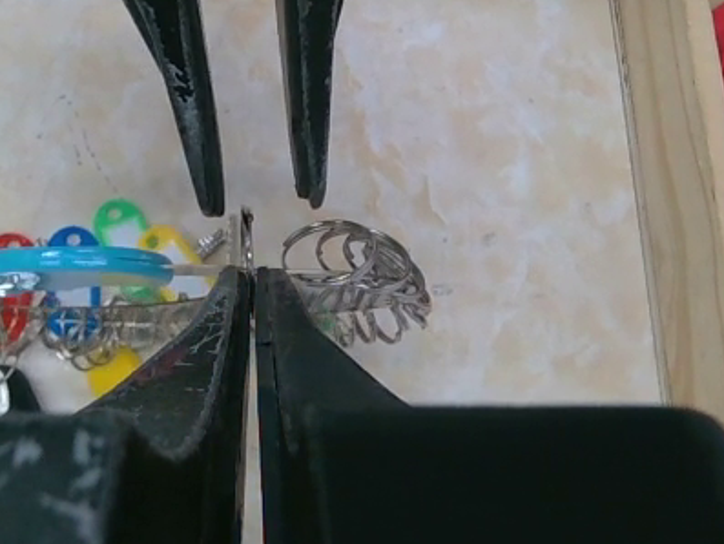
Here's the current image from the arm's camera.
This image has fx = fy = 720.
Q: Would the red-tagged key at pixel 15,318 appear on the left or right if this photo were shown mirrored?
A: right
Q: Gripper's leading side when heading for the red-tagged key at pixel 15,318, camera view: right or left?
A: left
